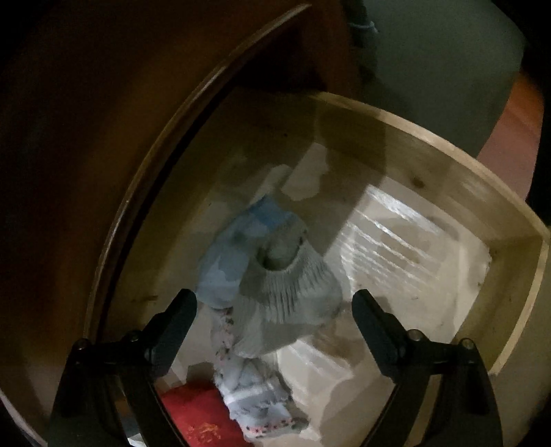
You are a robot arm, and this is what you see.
Input: how about the point at (419,237), is it farther than 20 cm from the camera
Output: no
Input: Taking depth into account, what's the distance between the point at (433,295) and the point at (216,294)? A rough figure will do.
Output: approximately 17 cm
Input: Checking: how far is the point at (433,295) from my camera right now? A rough figure will do.
Output: approximately 13 cm
